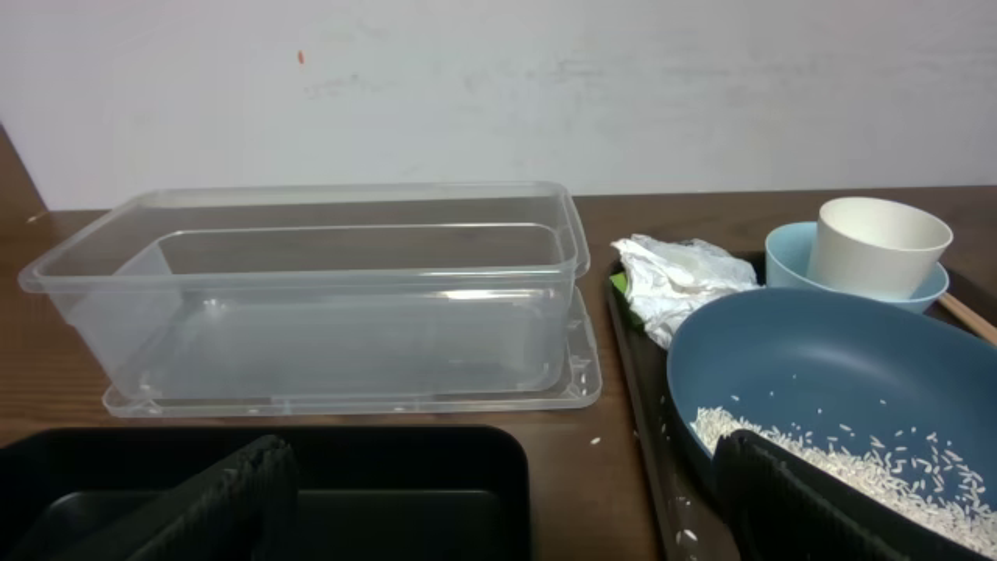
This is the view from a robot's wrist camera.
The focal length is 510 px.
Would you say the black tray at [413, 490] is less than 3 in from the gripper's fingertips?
nope
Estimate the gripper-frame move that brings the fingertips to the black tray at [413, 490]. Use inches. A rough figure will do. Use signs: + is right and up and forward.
[-2, -6, 5]
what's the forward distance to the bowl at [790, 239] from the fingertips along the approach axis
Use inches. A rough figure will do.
12
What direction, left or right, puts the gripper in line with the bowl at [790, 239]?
right
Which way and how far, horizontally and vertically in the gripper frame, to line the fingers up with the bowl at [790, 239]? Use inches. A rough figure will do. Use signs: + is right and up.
[9, -3]
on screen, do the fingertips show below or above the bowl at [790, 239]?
below
